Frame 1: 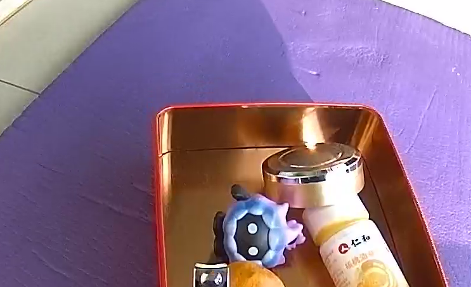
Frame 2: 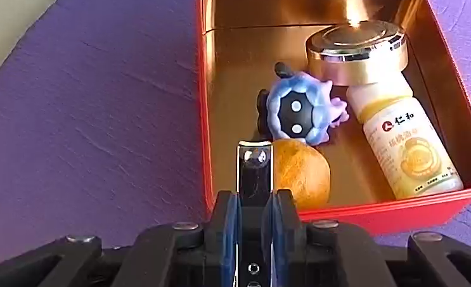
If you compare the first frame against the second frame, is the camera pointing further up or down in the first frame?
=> Up.
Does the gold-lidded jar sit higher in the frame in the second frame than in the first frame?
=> Yes.
